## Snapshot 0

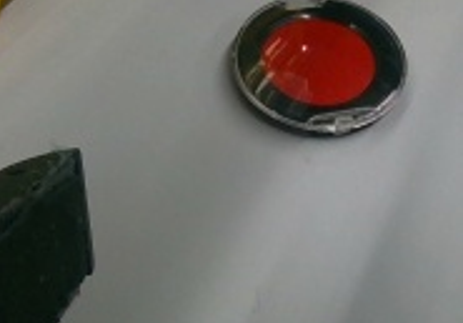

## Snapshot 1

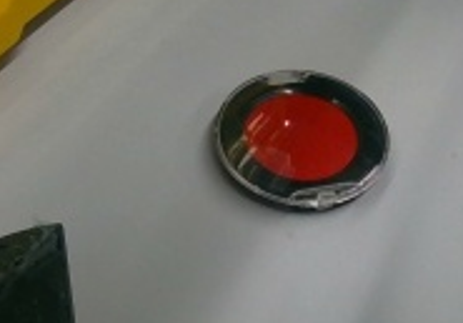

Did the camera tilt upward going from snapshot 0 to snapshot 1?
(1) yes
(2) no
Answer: (1) yes
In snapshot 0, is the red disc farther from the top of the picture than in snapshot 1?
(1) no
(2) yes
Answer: (1) no
